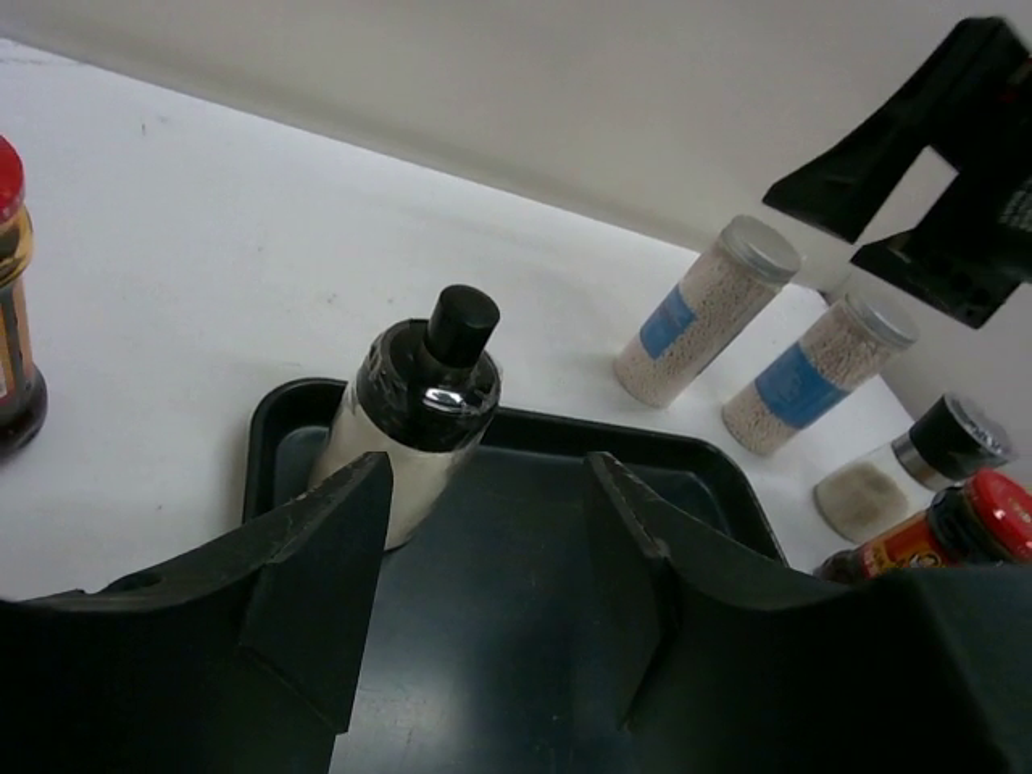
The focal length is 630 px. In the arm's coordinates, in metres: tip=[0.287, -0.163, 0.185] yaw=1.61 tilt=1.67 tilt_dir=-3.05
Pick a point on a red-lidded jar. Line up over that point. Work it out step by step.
Red-lidded jar: pixel (976, 523)
Spot straight below the gripper: (307, 707)
Offset right in the image ≈ 0.335 m
Offset up in the image ≈ 0.113 m
Image right, in the arm's axes = (cos(yaw), sin(yaw)) = (cos(1.61), sin(1.61)) = (-0.039, 0.999)
Image up, in the arm's axes = (-sin(yaw), cos(yaw)) = (-0.999, -0.039)
Move = offset right × image right + offset up × image up = 0.335 × (-0.039, 0.999) + 0.113 × (-0.999, -0.039) = (-0.126, 0.330) m
Goal = tip + move = (0.287, -0.163) + (-0.126, 0.330) = (0.161, 0.167) m
Distance to move = √((-0.126)² + 0.330²) = 0.353 m
Lined up before the move (within 0.02 m)? 0.353 ≥ 0.02, so no
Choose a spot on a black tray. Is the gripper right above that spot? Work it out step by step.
Black tray: pixel (486, 673)
Spot straight below the gripper: (307, 707)
Offset right in the image ≈ 0.080 m
Offset up in the image ≈ 0.028 m
Image right, in the arm's axes = (cos(yaw), sin(yaw)) = (cos(1.61), sin(1.61)) = (-0.039, 0.999)
Image up, in the arm's axes = (-sin(yaw), cos(yaw)) = (-0.999, -0.039)
Move = offset right × image right + offset up × image up = 0.080 × (-0.039, 0.999) + 0.028 × (-0.999, -0.039) = (-0.031, 0.079) m
Goal = tip + move = (0.287, -0.163) + (-0.031, 0.079) = (0.256, -0.084) m
Distance to move = √((-0.031)² + 0.079²) = 0.085 m
Lined up (within 0.02 m)? 0.085 ≥ 0.02, so no
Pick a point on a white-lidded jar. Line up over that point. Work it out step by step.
White-lidded jar: pixel (736, 278)
Spot straight below the gripper: (307, 707)
Offset right in the image ≈ 0.195 m
Offset up in the image ≈ 0.259 m
Image right, in the arm's axes = (cos(yaw), sin(yaw)) = (cos(1.61), sin(1.61)) = (-0.039, 0.999)
Image up, in the arm's axes = (-sin(yaw), cos(yaw)) = (-0.999, -0.039)
Move = offset right × image right + offset up × image up = 0.195 × (-0.039, 0.999) + 0.259 × (-0.999, -0.039) = (-0.266, 0.185) m
Goal = tip + move = (0.287, -0.163) + (-0.266, 0.185) = (0.021, 0.022) m
Distance to move = √((-0.266)² + 0.185²) = 0.324 m
Lined up before the move (within 0.02 m)? 0.324 ≥ 0.02, so no
